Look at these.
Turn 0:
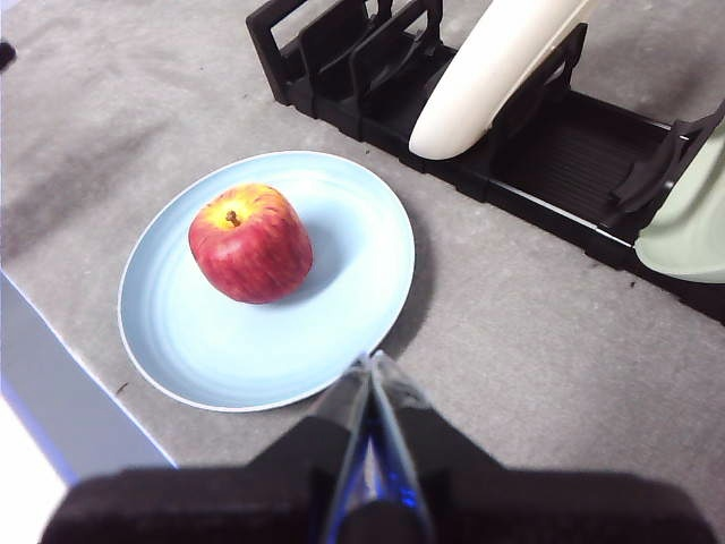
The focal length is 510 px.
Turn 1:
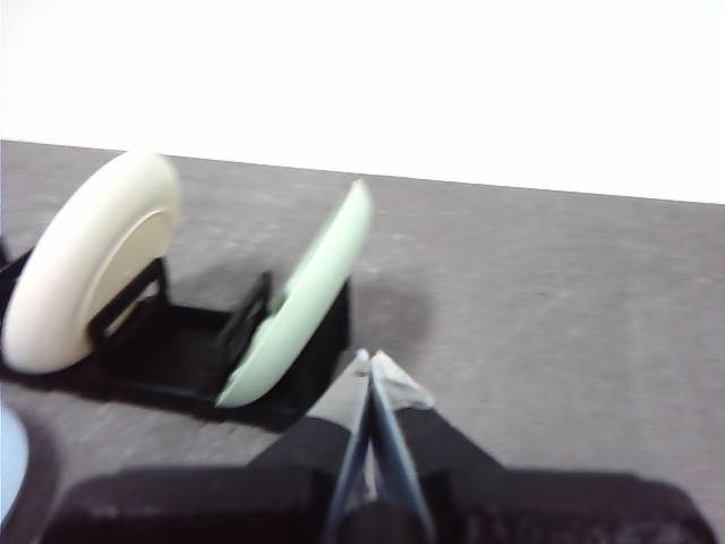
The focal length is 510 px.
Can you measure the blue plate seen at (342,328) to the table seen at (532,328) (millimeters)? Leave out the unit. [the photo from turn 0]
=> 119
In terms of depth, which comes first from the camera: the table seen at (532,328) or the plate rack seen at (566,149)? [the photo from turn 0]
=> table
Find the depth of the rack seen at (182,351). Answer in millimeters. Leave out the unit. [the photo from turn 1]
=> 469
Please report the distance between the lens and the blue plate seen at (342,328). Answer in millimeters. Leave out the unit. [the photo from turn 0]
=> 326
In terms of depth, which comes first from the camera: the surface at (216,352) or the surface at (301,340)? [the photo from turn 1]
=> surface at (301,340)
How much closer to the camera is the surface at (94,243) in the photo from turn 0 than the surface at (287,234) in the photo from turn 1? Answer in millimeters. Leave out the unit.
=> 256
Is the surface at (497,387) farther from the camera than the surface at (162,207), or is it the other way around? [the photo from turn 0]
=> surface at (162,207)
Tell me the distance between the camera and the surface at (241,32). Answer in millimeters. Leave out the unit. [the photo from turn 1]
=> 756
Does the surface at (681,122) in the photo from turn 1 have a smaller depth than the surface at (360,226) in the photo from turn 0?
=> no
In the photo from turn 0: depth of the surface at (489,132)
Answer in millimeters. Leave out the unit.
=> 322
